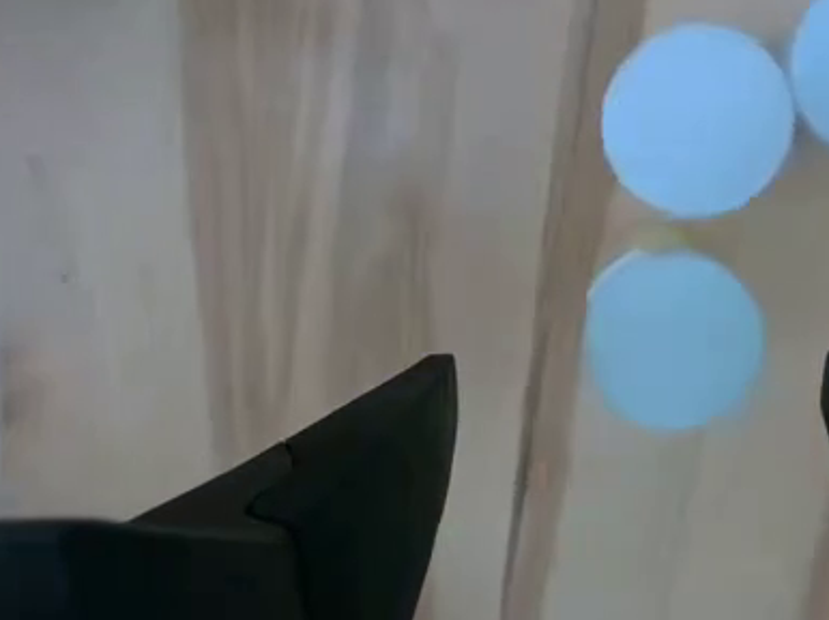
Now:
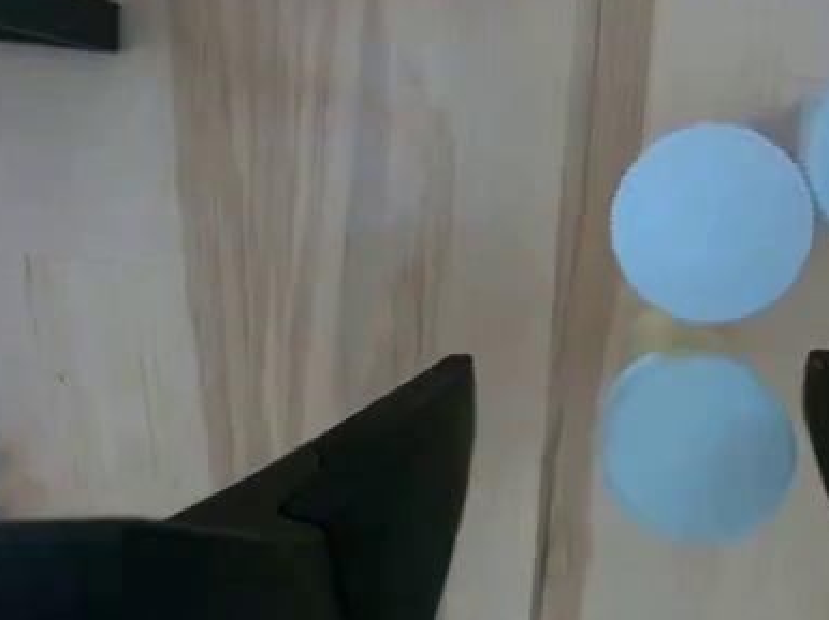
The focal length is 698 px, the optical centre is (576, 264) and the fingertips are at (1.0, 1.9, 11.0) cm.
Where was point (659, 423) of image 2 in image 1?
[640, 315]
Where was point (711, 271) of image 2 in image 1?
[695, 166]
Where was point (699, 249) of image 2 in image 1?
[684, 145]
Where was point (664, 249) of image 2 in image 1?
[652, 144]
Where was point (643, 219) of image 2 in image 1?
[632, 114]
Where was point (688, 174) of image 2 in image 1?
[677, 71]
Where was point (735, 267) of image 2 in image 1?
[718, 163]
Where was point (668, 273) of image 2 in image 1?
[654, 167]
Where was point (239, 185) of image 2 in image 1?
[241, 97]
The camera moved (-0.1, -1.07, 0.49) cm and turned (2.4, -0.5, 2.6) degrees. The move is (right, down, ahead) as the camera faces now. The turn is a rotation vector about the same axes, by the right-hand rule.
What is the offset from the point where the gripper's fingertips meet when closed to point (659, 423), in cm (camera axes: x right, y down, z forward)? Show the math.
In image 1: (640, 315)
Lens distortion: small
With the camera's turn undone = (640, 315) rotated by (-2.4, 0.5, -2.6) degrees = (649, 341)
Disparity in y = 341 − 423 = -82 px
Pixels from centre = 341 − 264 = 77 px
Depth = (focal length × move down − pixels from centre × move ahead) ÷ disparity = (698 × (-1.07) − 77 × 0.49) ÷ (-82) = (-746.86 − 37.73) ÷ (-82) = -784.59 ÷ (-82) = 9.6 cm
Right of the camera = (x − centre x) × depth ÷ focal length = (659 − 576) × 9.6 ÷ 698 = 1.1 cm
Down from the camera = (y − centre y) × depth ÷ focal length = (423 − 264) × 9.6 ÷ 698 = 2.2 cm
Offset = (right, down, depth) − fingertips = (1.1, 2.2, 9.6) − (1.0, 1.9, 11.0) = (0.1, 0.3, -1.4) cm
If I closed now, would that point be between the fingertips? yes
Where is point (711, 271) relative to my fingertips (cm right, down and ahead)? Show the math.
In image 1: (695, 166)
Lens distortion: small
With the camera's turn undone = (695, 166) rotated by (-2.4, 0.5, -2.6) degrees = (697, 190)
Disparity in y = 190 − 271 = -81 px
Pixels from centre = 190 − 264 = -74 px
Depth = (focal length × move down − pixels from centre × move ahead) ÷ disparity = (698 × (-1.07) − (-74) × 0.49) ÷ (-81) = (-746.86 − (-36.26)) ÷ (-81) = -710.6 ÷ (-81) = 8.8 cm
Right of the camera = (x − centre x) × depth ÷ focal length = (711 − 576) × 8.8 ÷ 698 = 1.7 cm
Down from the camera = (y − centre y) × depth ÷ focal length = (271 − 264) × 8.8 ÷ 698 = 0.1 cm
Offset = (right, down, depth) − fingertips = (1.7, 0.1, 8.8) − (1.0, 1.9, 11.0) = (0.7, -1.8, -2.2) cm
If I closed now, would that point be between the fingertips? no
